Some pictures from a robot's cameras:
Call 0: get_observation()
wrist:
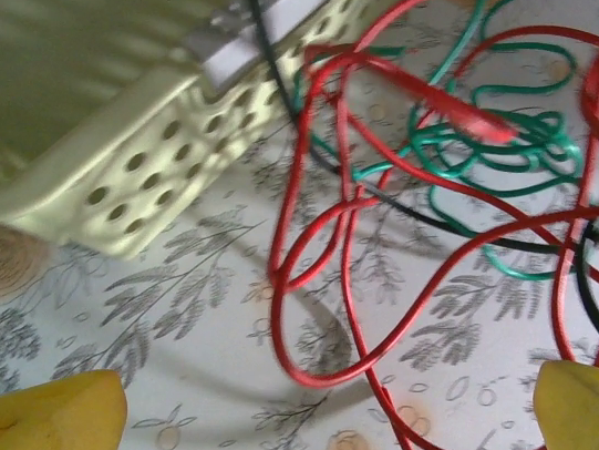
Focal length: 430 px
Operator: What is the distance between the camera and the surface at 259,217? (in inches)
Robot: Maybe 7.2in.
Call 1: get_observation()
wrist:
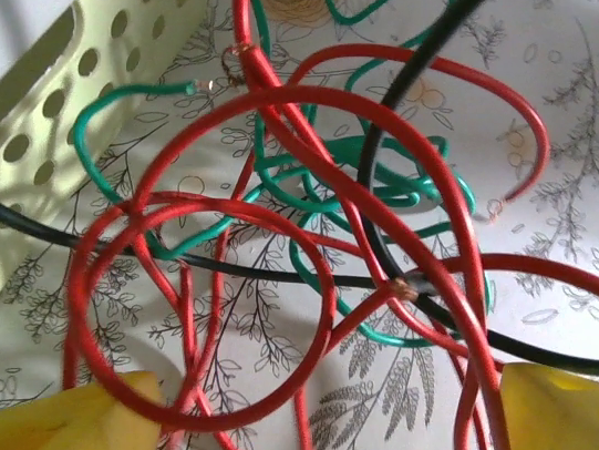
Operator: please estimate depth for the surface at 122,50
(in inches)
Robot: 5.4in from the camera.
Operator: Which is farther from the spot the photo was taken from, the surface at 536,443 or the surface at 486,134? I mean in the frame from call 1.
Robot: The surface at 486,134 is more distant.
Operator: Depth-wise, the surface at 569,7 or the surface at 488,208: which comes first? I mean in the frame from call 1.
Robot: Pretty sure it's the surface at 488,208.
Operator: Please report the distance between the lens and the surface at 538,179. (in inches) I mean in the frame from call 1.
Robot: 6.4in or so.
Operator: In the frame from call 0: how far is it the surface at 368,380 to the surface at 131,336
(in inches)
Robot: roughly 3.7in
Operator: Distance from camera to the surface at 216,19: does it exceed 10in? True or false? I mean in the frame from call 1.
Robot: False.
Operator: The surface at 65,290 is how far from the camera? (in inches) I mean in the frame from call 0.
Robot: Estimated at 6.9in.
